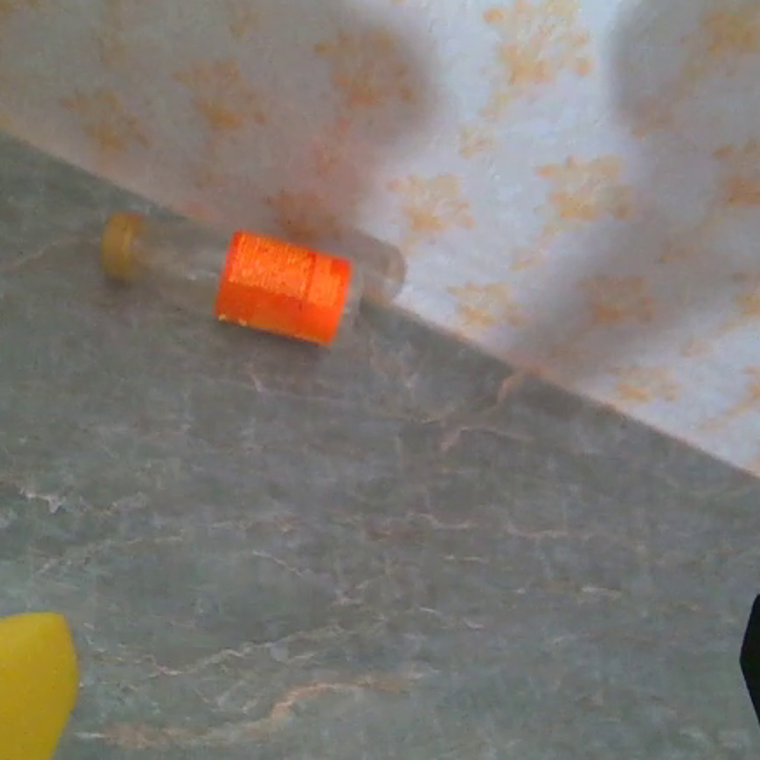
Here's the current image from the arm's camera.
Operator: What is the projected distance from the fingertips to the bottle along the approach direction? Round it.
Robot: 32 cm.
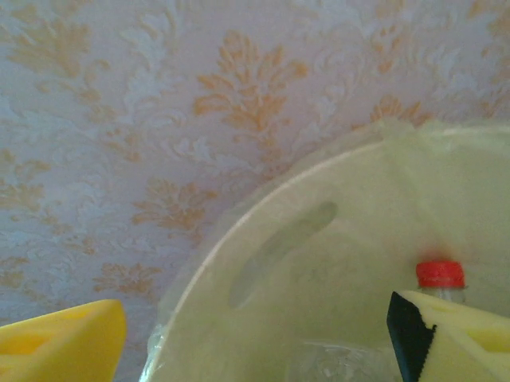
Operator: What is the projected distance from the fingertips to the red-labelled bottle along the approach direction? Round it.
Robot: 11 cm.
